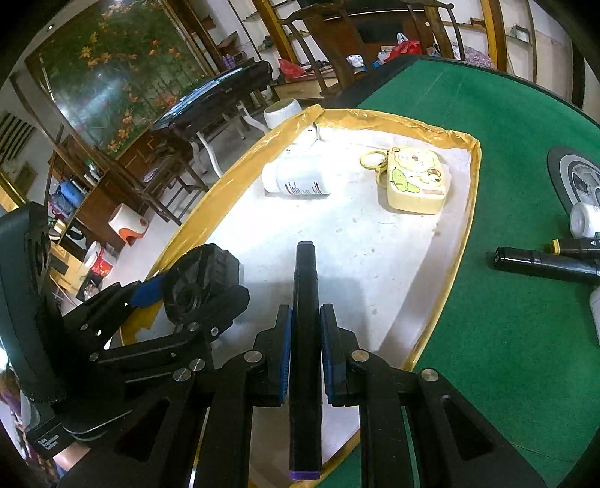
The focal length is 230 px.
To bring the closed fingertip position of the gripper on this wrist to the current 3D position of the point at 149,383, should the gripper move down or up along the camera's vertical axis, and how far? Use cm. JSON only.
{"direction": "down", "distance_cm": 2.5}

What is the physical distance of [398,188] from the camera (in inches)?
5.86

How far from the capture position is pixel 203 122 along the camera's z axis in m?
1.157

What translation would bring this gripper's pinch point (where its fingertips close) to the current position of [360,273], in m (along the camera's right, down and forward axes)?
(0.041, -0.024, 0.028)

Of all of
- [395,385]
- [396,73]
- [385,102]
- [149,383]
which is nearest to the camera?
[395,385]

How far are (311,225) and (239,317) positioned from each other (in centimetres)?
9.5

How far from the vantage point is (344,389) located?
6.8 cm

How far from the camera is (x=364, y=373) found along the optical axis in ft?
0.232

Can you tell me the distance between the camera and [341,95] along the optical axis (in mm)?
336

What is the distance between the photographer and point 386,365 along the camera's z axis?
7.1 cm

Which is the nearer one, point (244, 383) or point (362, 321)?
point (244, 383)

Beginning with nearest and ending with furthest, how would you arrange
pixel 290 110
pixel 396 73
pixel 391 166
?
1. pixel 391 166
2. pixel 396 73
3. pixel 290 110

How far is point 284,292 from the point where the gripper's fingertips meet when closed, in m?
0.042

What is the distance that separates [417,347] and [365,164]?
16.8 centimetres

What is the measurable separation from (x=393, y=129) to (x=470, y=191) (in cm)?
9.6

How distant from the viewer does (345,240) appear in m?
0.175

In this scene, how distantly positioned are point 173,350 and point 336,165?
0.208 meters

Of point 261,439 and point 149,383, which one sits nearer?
point 149,383

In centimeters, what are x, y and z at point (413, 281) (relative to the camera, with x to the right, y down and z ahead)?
(7.6, 1.8, 14.0)

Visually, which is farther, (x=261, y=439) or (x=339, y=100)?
(x=339, y=100)

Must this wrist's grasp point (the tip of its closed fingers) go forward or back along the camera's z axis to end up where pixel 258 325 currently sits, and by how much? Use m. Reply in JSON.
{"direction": "forward", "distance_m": 0.032}

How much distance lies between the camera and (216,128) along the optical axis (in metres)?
1.466

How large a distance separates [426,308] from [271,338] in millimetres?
99

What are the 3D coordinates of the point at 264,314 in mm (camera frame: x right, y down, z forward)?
(-25, 43, 164)

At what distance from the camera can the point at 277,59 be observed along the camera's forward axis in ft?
6.132

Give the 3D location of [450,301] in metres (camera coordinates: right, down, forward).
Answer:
(0.097, 0.031, 0.124)

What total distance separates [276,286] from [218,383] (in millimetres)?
108
